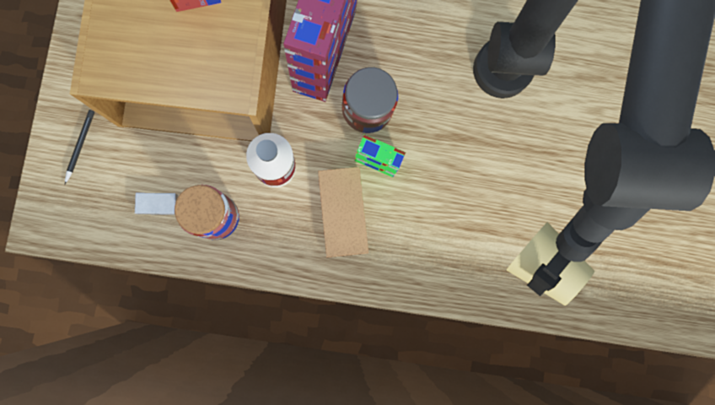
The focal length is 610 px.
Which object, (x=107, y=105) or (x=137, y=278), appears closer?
(x=107, y=105)

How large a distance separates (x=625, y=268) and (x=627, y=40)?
0.394 metres

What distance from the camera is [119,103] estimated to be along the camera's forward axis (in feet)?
3.171

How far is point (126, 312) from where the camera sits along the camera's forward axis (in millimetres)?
1700

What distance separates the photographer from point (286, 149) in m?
0.896

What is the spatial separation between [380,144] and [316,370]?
645 millimetres

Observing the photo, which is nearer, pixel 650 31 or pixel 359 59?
pixel 650 31

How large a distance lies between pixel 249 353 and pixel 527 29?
0.994 meters

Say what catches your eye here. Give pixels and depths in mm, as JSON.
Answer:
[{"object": "cup", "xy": [544, 254], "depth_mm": 718}, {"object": "block", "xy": [155, 203], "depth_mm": 968}, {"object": "box", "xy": [379, 156], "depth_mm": 924}, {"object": "jar", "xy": [206, 213], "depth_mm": 854}]

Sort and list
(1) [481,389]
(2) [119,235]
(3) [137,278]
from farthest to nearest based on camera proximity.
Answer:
(3) [137,278] > (1) [481,389] > (2) [119,235]

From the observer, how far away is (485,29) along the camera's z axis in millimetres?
1048

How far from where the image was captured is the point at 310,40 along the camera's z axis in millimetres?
802

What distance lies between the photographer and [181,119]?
39.18 inches

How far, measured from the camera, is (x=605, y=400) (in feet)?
5.171

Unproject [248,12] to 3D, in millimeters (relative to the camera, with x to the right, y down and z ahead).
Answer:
(-150, -261, 836)

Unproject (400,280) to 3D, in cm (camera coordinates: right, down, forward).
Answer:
(7.1, 12.7, 99.5)

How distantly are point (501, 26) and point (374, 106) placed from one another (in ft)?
0.728

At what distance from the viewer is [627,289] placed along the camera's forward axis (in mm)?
1013
